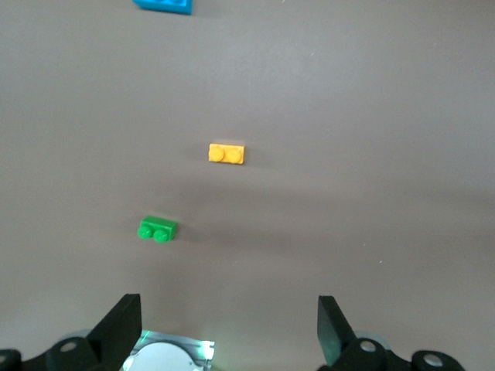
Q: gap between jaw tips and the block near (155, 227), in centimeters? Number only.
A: 44.9
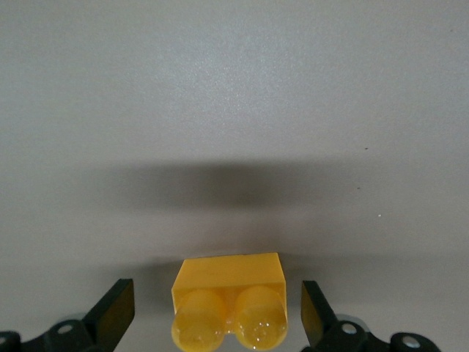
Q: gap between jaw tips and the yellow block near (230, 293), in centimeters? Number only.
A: 1.2
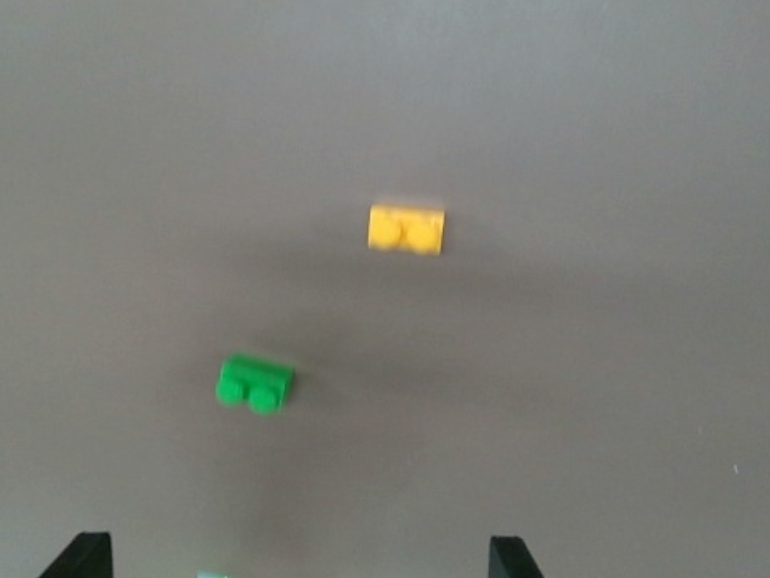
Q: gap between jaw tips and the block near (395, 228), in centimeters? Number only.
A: 38.9
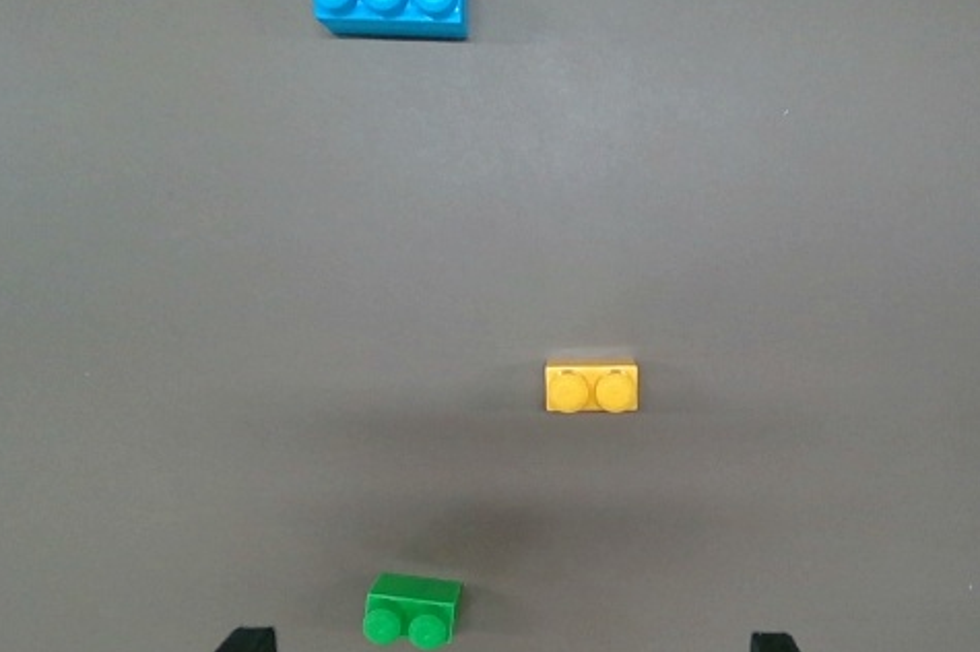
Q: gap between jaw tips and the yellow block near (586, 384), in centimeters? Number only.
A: 37.0
